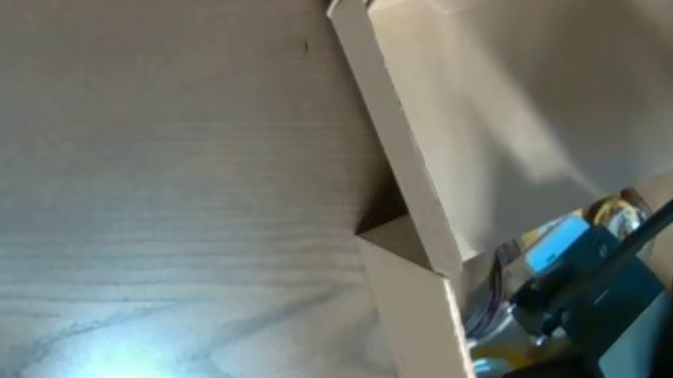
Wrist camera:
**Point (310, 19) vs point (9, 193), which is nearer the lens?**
Point (9, 193).

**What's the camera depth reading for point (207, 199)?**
37.9cm.

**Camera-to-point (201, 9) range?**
36.4cm.

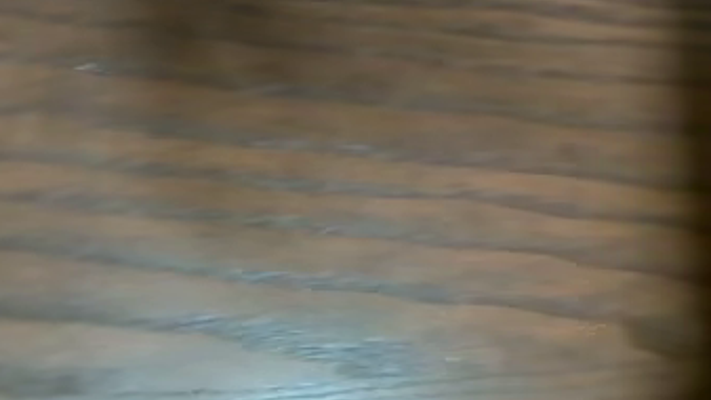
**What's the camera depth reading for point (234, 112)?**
16.7cm.

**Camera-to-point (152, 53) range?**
16.3cm.

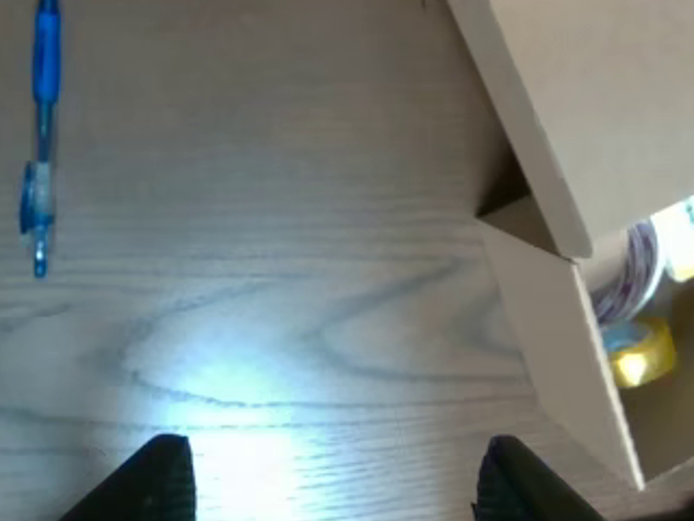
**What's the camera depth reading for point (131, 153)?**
35.1cm.

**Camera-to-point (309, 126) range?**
37.0cm.

